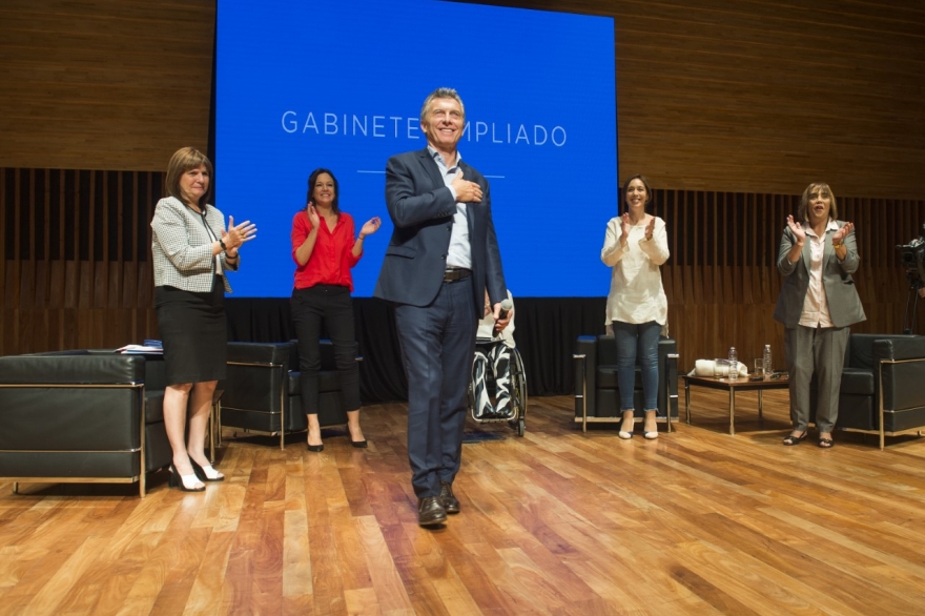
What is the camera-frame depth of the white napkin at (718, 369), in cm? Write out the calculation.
Opposite edges: (687, 374), (748, 374)
Actual size parallel to the image plane: about 39.7 cm
Apparent size = 748 - 687 = 61 px
Focal length: about 740 px
Depth = focal length * actual size / apparent size = 740 * 39.7 / 61 = 481.6 cm
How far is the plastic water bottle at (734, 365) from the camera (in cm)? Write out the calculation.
Opposite edges: (732, 346), (734, 379)
Actual size parallel to the image plane: about 21.5 cm
Apparent size = sqrt((734 - 732)^2 + (379 - 346)^2) = 33 px
Depth = focal length * actual size / apparent size = 740 * 21.5 / 33 = 482.1 cm
